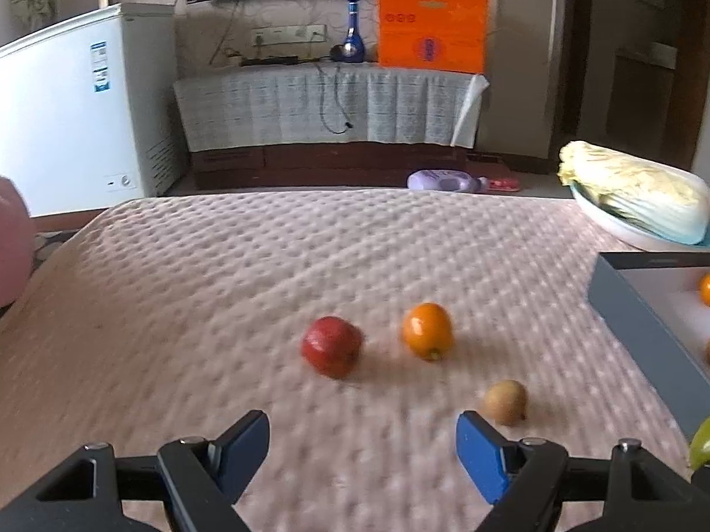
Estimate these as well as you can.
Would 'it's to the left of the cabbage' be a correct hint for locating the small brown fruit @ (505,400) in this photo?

yes

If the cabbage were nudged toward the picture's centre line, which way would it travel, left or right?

left

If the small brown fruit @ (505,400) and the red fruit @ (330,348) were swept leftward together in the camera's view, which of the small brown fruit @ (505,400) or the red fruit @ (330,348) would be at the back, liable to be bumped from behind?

the small brown fruit

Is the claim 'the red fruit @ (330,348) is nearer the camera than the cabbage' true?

yes

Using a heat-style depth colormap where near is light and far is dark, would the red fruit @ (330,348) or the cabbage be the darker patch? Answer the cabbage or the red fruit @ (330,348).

the cabbage

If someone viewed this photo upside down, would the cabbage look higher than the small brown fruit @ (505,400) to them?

no

